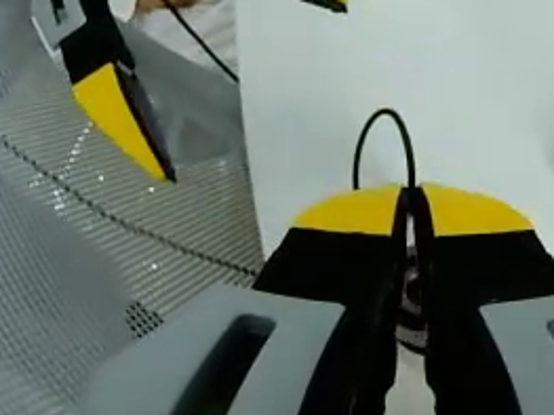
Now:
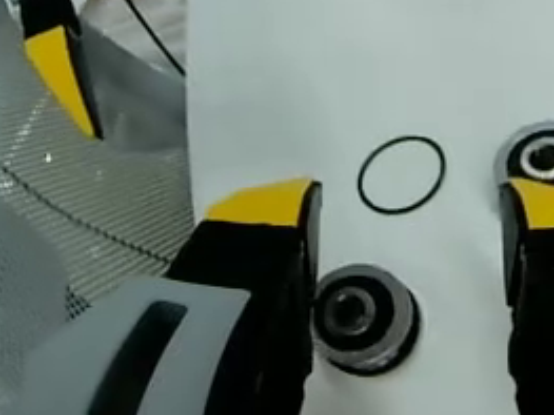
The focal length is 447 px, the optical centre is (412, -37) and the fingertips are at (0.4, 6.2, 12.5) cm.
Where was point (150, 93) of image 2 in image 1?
[205, 94]
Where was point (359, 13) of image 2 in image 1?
[407, 4]
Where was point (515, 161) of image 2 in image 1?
out of view
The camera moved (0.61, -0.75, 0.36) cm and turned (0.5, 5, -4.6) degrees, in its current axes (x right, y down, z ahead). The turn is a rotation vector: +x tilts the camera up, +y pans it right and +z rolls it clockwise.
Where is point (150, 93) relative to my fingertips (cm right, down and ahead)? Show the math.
In image 1: (205, 94)
Lens distortion: too large to triangulate
Depth by eye ≈ 28.9 cm
Right of the camera ≈ -20.0 cm
Down from the camera ≈ 9.9 cm
Offset = (right, down, depth) − fingertips = (-20.0, 9.9, 28.9) − (0.4, 6.2, 12.5) = (-20.4, 3.7, 16.4) cm
Would the fingertips close on that exact spot? no
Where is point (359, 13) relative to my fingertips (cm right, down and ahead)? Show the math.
In image 1: (407, 4)
Lens distortion: small
With the camera's turn undone = (407, 4) rotated by (-0.5, -5, 4.6) degrees = (364, 6)
Parallax in y = 6 − 13 = -7 px, too small to triangulate
Depth by eye ≈ 32.5 cm
Right of the camera = (x − centre x) × depth ÷ focal length = (359 − 412) × 32.5 ÷ 447 = -3.9 cm
Down from the camera = (y − centre y) × depth ÷ focal length = (13 − (-37)) × 32.5 ÷ 447 = 3.6 cm
Offset = (right, down, depth) − fingertips = (-3.9, 3.6, 32.5) − (0.4, 6.2, 12.5) = (-4.3, -2.6, 20.0) cm
Would the fingertips close on that exact spot? no
